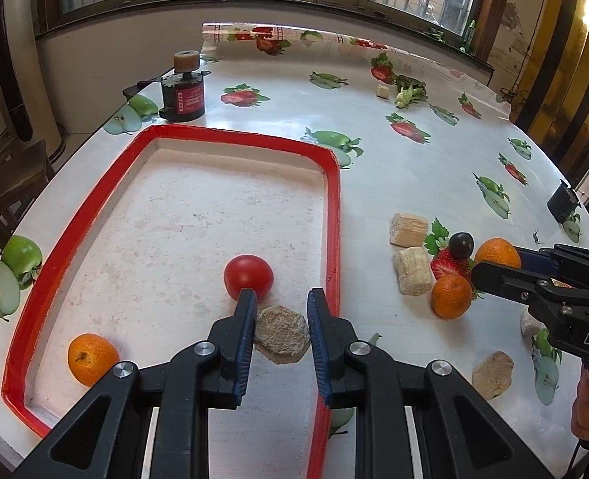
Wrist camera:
Which of these two is further from the camera: the red-rimmed tray at pixel 334,210, the small orange at pixel 92,359?
Answer: red-rimmed tray
How far away from the viewer does the dark plum at pixel 461,245 sit, in cm? Just the number.
Answer: 22.7
At what distance from the camera does the black-and-red jar at pixel 183,91 appear, in cm? Just the number.
Answer: 27.8
distance from camera to the red tomato at pixel 248,276, in cm? Just the number.
Answer: 16.7
Straight-line distance, the red tomato at pixel 248,276 to the small orange at pixel 92,359, in cm? Just the number.
Answer: 11.1
